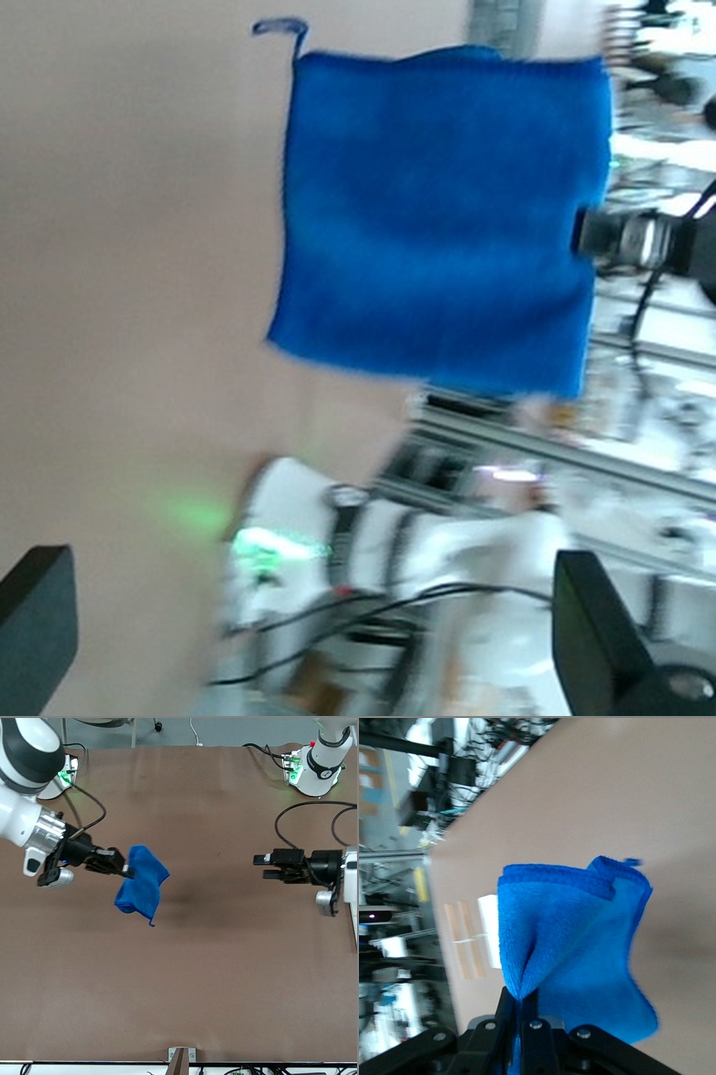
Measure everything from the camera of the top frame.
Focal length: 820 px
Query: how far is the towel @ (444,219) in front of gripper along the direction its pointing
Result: 248 millimeters.
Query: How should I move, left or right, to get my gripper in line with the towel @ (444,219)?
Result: Right.
